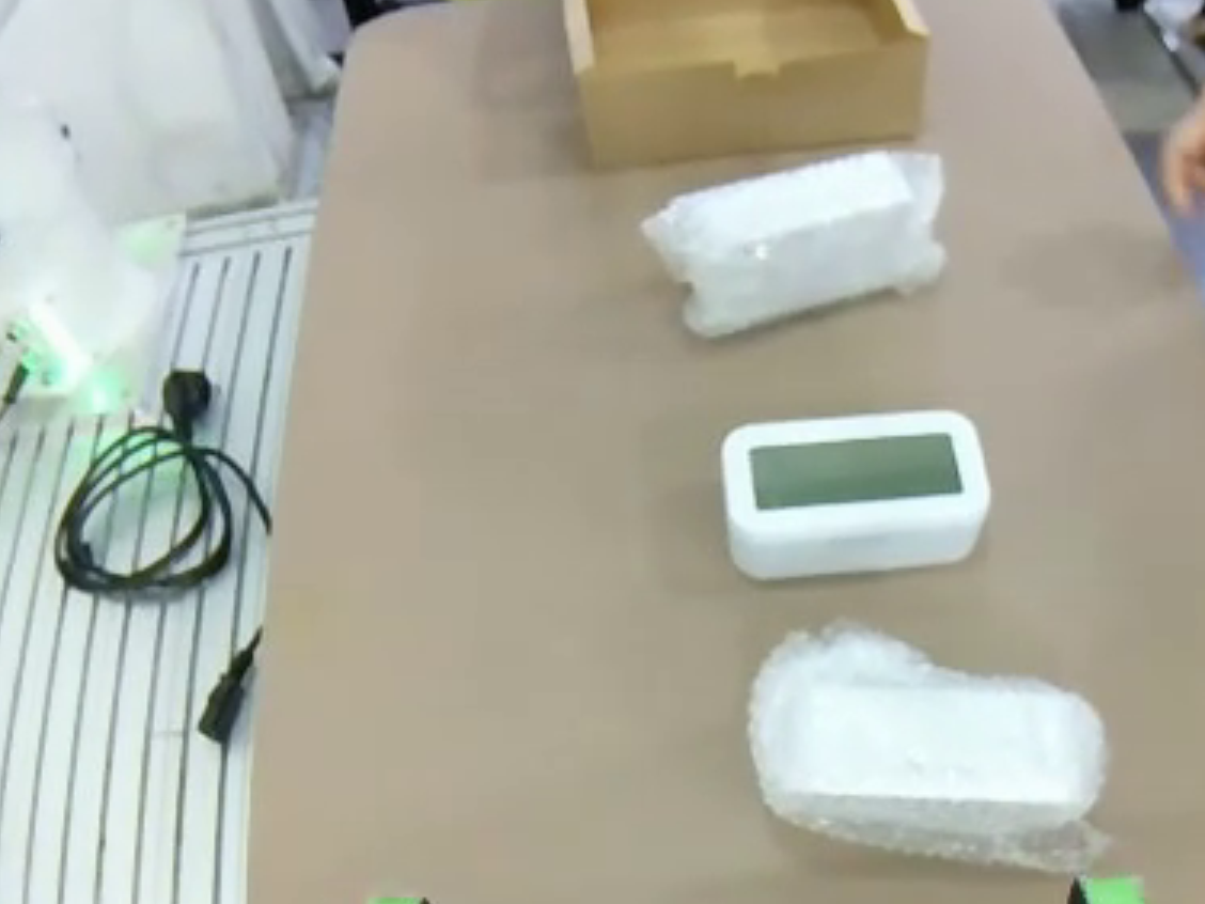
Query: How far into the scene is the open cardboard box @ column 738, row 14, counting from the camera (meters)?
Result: 0.883 metres
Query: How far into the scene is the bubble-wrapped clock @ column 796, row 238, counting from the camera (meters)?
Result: 0.653 metres
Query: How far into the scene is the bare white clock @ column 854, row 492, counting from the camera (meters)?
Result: 0.597 metres
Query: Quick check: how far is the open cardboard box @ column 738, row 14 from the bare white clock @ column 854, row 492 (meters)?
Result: 0.514 metres
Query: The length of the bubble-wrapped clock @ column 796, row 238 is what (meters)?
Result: 0.162 metres
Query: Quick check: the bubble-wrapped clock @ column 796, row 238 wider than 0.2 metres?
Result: no
